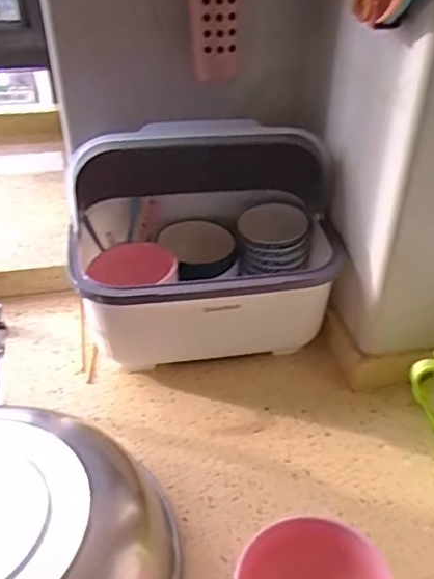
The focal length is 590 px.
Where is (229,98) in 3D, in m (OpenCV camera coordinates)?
(0.022, -0.292, 0.929)

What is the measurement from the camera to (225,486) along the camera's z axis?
2.362 ft

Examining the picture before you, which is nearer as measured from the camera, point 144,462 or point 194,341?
point 144,462

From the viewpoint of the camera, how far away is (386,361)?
82.6 cm

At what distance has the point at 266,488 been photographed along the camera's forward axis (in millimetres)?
716

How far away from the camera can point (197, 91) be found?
0.950 m

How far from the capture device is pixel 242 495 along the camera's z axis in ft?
2.320

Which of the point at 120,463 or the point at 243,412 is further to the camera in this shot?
the point at 243,412

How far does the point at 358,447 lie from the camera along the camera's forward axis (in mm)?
766

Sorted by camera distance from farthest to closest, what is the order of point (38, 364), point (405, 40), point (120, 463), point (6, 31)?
point (6, 31) > point (38, 364) > point (120, 463) > point (405, 40)

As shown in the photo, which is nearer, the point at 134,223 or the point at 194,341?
the point at 194,341

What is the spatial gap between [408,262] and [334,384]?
214mm

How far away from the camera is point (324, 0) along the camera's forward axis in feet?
3.127

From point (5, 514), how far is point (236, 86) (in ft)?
2.174

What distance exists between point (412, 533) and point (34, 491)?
436 mm

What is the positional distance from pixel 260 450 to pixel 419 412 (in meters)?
0.241

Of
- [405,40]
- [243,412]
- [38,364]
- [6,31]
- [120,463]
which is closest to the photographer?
[405,40]

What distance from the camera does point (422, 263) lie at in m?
0.854

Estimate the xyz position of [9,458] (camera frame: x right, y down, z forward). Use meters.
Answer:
(-0.228, 0.187, 0.651)

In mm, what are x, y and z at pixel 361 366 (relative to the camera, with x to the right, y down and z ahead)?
(210, 113, 834)

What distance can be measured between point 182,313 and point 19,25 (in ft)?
3.210

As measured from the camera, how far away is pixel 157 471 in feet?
2.426

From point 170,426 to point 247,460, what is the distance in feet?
0.390
